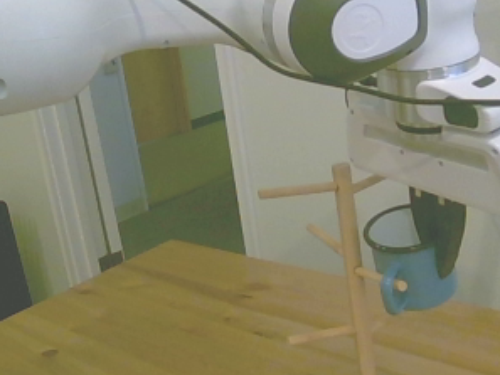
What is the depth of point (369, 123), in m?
0.628
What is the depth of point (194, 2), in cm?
53.7
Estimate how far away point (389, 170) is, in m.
0.626
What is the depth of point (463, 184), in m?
0.557
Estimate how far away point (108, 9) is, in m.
0.457
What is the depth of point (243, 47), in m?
0.573
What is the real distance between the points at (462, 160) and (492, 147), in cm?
4.4
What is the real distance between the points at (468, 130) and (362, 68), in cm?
10.8
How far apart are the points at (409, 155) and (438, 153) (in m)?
0.034
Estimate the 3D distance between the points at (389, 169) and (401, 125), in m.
0.065
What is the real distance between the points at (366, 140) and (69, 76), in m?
0.315
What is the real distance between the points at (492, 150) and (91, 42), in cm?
30.6
